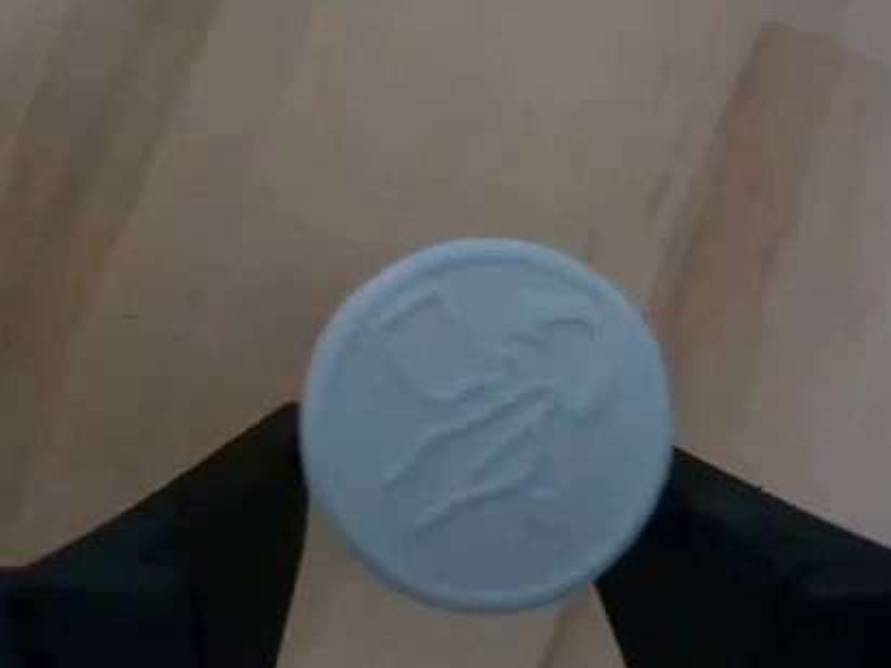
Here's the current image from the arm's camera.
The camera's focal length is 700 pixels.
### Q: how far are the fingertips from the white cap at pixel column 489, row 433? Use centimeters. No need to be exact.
Roughly 4cm

